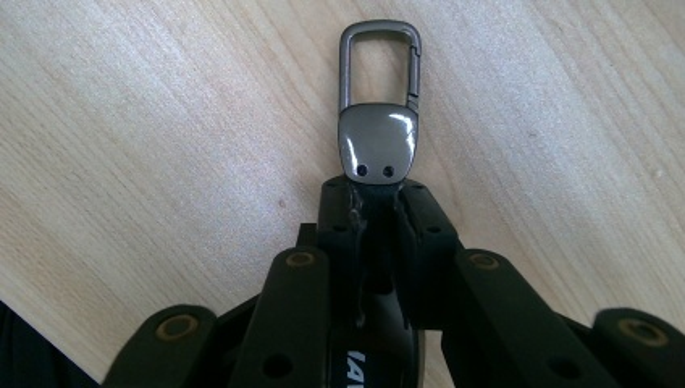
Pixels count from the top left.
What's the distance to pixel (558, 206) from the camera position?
~10.9 cm.
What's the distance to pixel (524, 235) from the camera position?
~11.1 cm.
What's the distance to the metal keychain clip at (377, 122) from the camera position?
~8.1 cm.
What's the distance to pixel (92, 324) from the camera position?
~11.8 cm.
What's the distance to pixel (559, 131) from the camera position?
~10.4 cm.
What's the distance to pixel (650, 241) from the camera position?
~11.2 cm.
